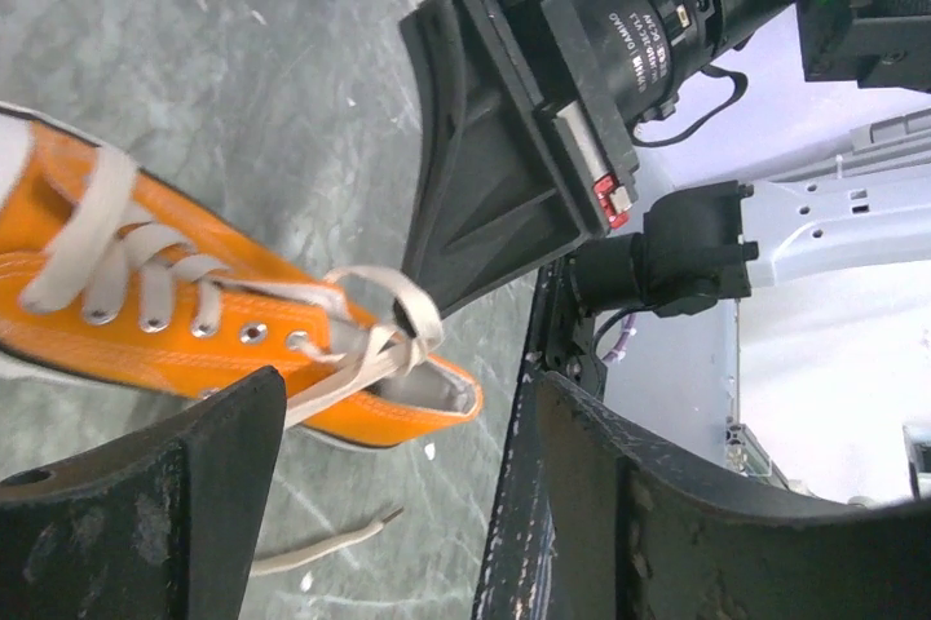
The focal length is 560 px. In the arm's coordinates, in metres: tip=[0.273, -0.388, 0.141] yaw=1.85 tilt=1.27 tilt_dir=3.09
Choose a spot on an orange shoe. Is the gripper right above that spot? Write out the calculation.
Orange shoe: at (69, 277)
Going straight down, the gripper lands at: (186, 403)
Offset right in the image ≈ -0.063 m
Offset up in the image ≈ 0.031 m
Image right, in the arm's axes = (cos(yaw), sin(yaw)) = (cos(1.85), sin(1.85)) = (-0.276, 0.961)
Image up, in the arm's axes = (-sin(yaw), cos(yaw)) = (-0.961, -0.276)
Move = offset right · image right + offset up · image up = -0.063 · (-0.276, 0.961) + 0.031 · (-0.961, -0.276) = (-0.012, -0.069) m
New position = tip + move = (0.273, -0.388) + (-0.012, -0.069) = (0.261, -0.457) m
Length of the move = √((-0.012)² + (-0.069)²) = 0.070 m
Lined up (within 0.02 m)? 0.070 ≥ 0.02, so no
